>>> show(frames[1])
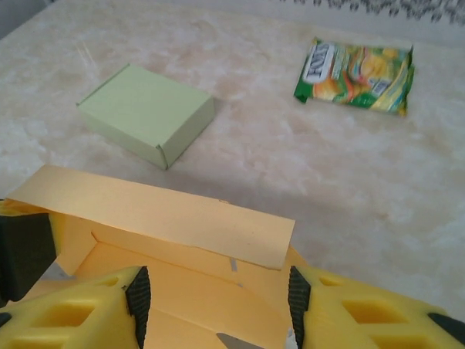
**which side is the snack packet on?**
right

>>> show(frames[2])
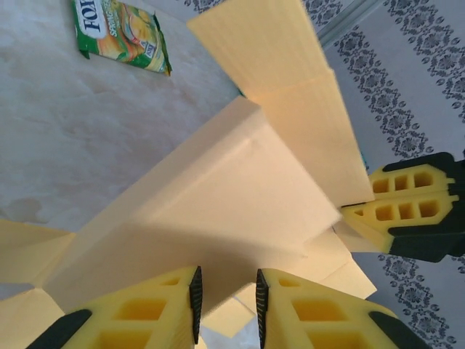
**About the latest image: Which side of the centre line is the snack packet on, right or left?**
left

